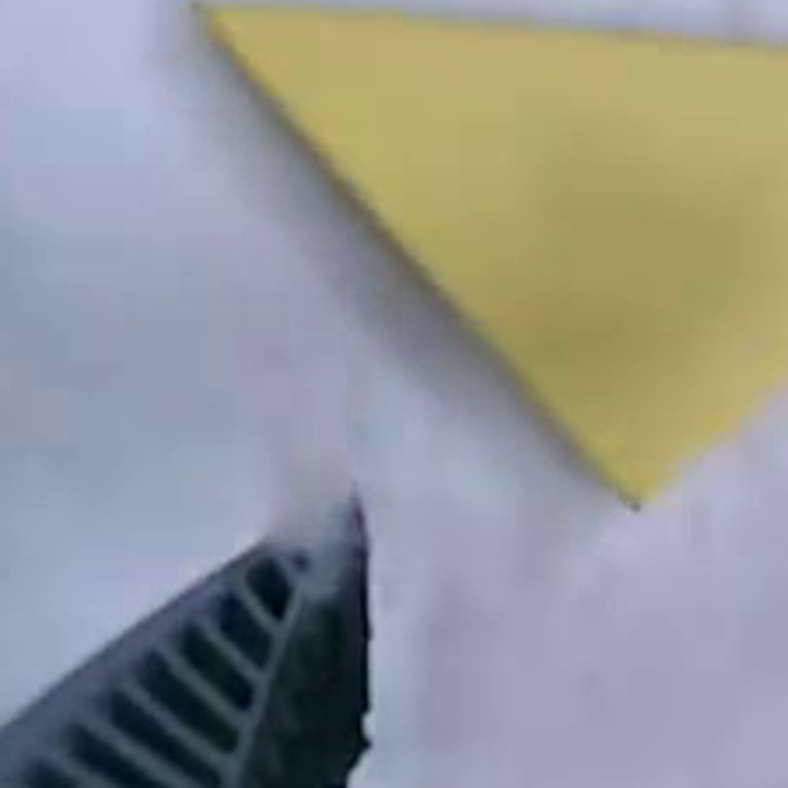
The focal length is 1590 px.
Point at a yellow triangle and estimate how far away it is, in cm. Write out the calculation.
Position in the image: (656, 222)
Edge pixels: (621, 491), (655, 37)
Span in pixels = sqrt((655 - 621)^2 + (491 - 37)^2) = 455 px
Real span: about 4.2 cm
Distance = focal length * real span / span in pixels = 1590 * 4.2 / 455 = 14.7 cm
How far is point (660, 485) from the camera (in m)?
0.15
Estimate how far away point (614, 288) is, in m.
0.15
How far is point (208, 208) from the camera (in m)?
0.15
